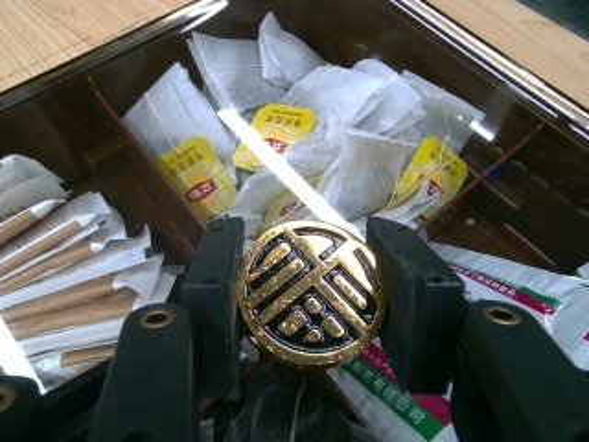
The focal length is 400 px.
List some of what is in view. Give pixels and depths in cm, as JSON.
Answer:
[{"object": "paper-wrapped sticks", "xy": [21, 267], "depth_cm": 13.2}, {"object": "round black-and-gold disc", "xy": [310, 293], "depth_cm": 8.2}, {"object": "tea bags", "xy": [324, 118], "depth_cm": 15.1}, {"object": "printed sachets", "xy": [562, 304], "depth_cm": 13.2}]

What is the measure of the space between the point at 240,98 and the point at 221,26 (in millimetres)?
39

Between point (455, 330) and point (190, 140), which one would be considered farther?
point (190, 140)

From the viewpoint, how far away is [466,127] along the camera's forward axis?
6.88 inches

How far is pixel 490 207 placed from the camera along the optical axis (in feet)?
0.622

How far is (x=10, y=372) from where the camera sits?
0.102 meters

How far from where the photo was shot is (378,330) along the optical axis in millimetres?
80

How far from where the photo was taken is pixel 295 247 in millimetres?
87

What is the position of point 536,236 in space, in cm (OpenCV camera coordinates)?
(10.7, 0.7, 18.3)

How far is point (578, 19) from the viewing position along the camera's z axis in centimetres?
134.7

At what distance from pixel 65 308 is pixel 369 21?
17.4cm

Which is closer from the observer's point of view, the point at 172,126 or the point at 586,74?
the point at 172,126

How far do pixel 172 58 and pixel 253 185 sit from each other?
0.078 meters

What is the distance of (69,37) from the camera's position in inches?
9.47

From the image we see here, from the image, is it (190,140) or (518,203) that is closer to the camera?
(190,140)

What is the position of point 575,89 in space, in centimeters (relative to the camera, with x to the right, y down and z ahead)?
(17.1, -8.0, 25.3)

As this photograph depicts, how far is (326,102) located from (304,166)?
3.4cm

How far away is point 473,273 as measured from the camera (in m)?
0.153
